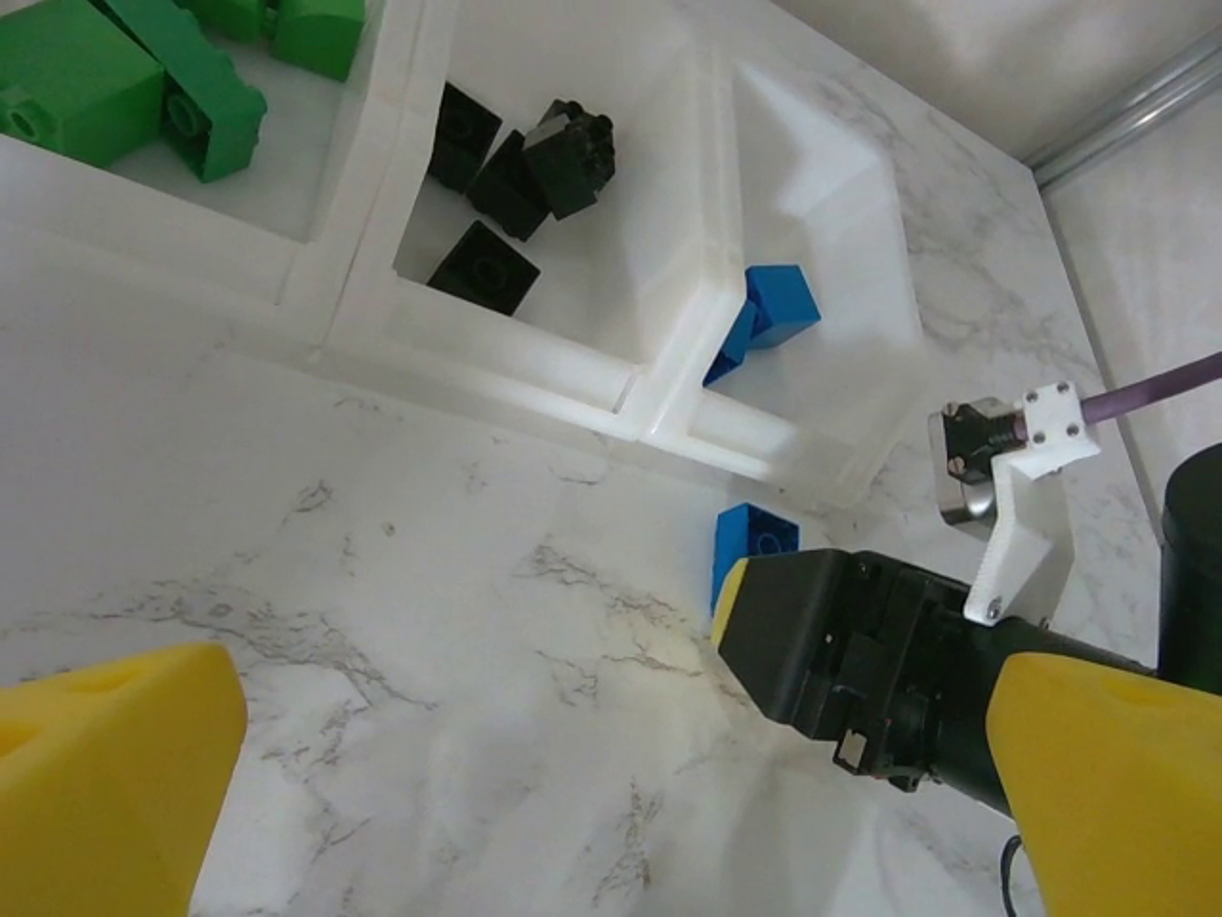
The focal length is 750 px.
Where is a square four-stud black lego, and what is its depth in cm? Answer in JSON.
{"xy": [482, 272], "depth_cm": 28.4}
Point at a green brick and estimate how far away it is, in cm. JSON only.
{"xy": [83, 90], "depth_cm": 21.5}
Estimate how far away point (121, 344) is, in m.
0.229
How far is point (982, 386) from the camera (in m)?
0.521
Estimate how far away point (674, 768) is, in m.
0.282
